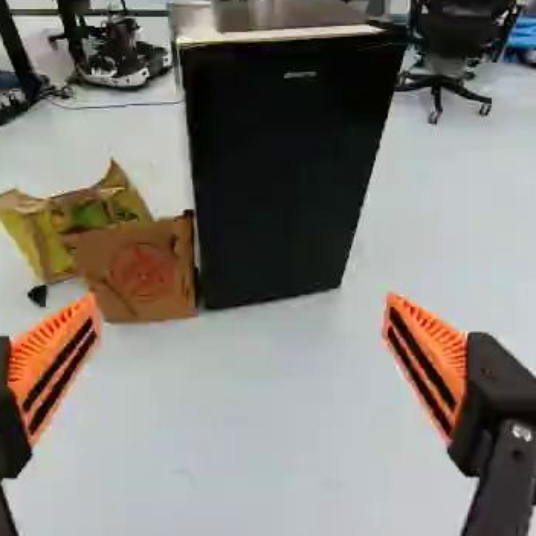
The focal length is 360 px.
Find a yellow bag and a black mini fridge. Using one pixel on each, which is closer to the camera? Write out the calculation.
Yellow bag: pixel (37, 223), depth ≈ 118.2 cm
Black mini fridge: pixel (289, 78), depth ≈ 71.5 cm
Depths: 71.5 < 118.2
Closer to the camera: black mini fridge
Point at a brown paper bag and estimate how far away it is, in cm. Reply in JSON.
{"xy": [136, 266], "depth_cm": 105.4}
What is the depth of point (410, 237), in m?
1.413
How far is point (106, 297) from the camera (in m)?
1.075
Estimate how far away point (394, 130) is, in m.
2.074
